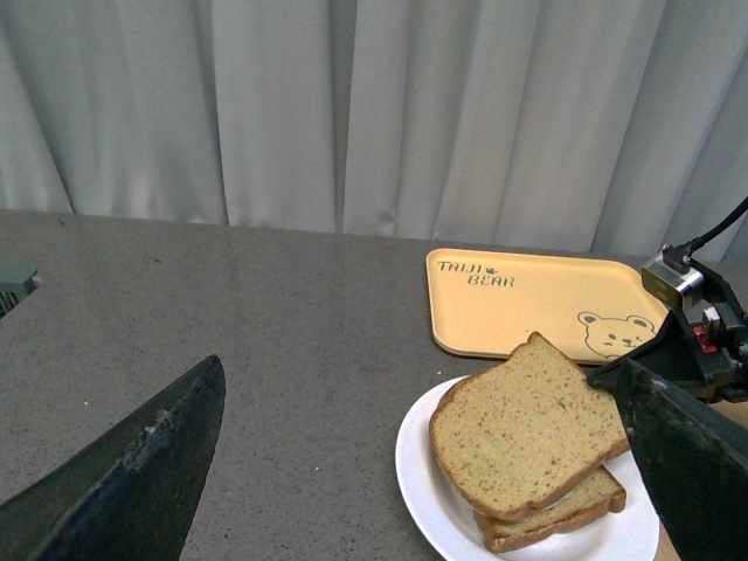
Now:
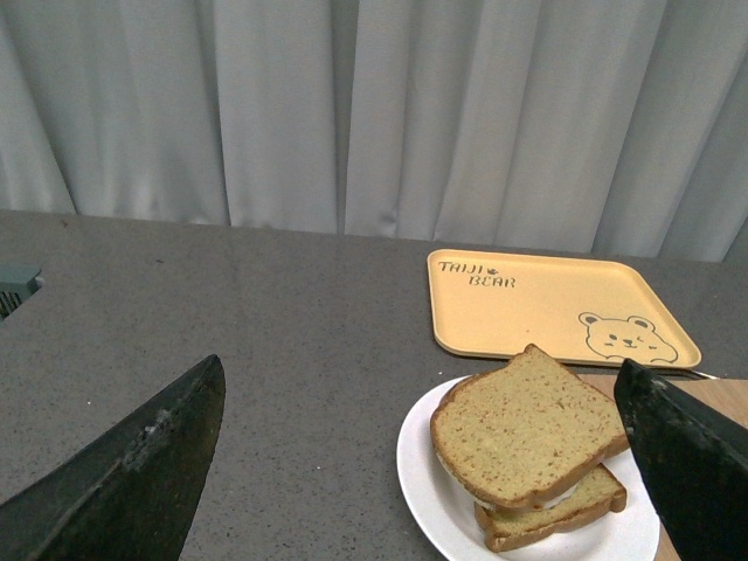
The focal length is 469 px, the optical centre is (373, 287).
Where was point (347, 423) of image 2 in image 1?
[346, 423]
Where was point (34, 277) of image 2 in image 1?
[31, 277]
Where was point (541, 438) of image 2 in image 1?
[540, 444]
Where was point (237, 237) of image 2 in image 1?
[235, 237]
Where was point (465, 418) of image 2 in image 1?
[464, 421]
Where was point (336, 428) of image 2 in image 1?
[334, 428]
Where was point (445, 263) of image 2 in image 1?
[444, 262]
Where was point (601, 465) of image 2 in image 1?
[601, 467]
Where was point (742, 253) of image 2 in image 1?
[741, 252]
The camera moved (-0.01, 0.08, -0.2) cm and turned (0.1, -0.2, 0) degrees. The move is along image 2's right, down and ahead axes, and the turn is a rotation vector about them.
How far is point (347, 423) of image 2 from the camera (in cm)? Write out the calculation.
Match in image 1: (346, 423)
Lens distortion: small
Corrected for the turn = (346, 423) rotated by (-0.1, 0.2, 0) degrees = (348, 424)
Shift in x = 348 − 347 = 1 px, too small to triangulate
Depth by eye ≈ 43.7 cm
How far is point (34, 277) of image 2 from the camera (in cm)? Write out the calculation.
Match in image 1: (31, 277)
Lens distortion: small
Corrected for the turn = (31, 277) rotated by (-0.1, 0.2, 0) degrees = (34, 278)
Shift in y = 278 − 277 = 1 px, too small to triangulate
Depth by eye ≈ 61.1 cm
